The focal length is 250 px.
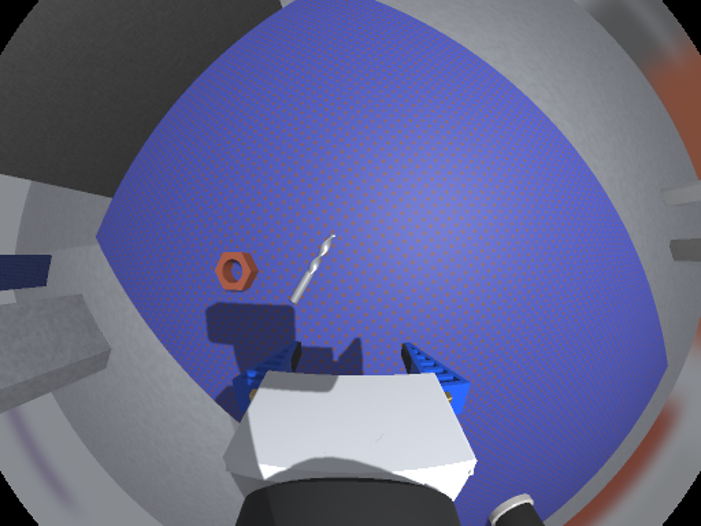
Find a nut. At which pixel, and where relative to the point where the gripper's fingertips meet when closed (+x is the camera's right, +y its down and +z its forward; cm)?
(226, 270), offset (-13.4, -4.7, 9.5)

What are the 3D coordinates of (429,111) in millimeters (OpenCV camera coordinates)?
(91, -174, 247)

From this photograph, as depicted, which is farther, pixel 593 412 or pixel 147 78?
pixel 147 78

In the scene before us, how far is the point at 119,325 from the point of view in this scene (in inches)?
50.46

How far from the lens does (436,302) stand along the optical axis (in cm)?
25.1

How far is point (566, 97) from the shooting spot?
1.085 metres

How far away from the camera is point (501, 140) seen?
0.796 feet

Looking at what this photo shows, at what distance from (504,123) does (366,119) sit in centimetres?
17.5

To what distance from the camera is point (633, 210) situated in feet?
3.500

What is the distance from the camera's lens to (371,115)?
0.250 m

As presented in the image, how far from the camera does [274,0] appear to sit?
0.340 meters

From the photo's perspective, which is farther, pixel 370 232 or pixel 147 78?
pixel 147 78

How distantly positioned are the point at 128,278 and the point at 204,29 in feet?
1.631

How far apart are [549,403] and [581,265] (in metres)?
0.200

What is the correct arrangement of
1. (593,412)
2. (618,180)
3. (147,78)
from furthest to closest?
(618,180) → (147,78) → (593,412)

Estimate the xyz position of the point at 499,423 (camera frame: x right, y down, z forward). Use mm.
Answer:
(198, 214, 249)

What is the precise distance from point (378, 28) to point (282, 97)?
0.178 metres

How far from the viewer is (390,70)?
247 mm
